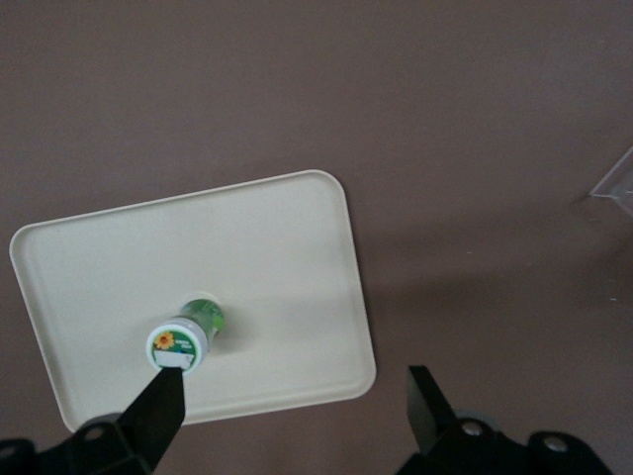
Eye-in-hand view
* **distance from camera to the point at x=591, y=108 (centimeters):** 39.9
* **the point at x=5, y=313 camera range (centimeters):** 44.7
* **depth at the point at x=428, y=247 (centimeters):** 42.7
* **d(the point at x=591, y=108, the point at x=318, y=87) (centimeters):** 29.0
* **the point at x=211, y=249 observed depth (centimeters):** 43.0
* **the point at x=481, y=351 / the point at x=210, y=148 distance (centimeters):** 38.6
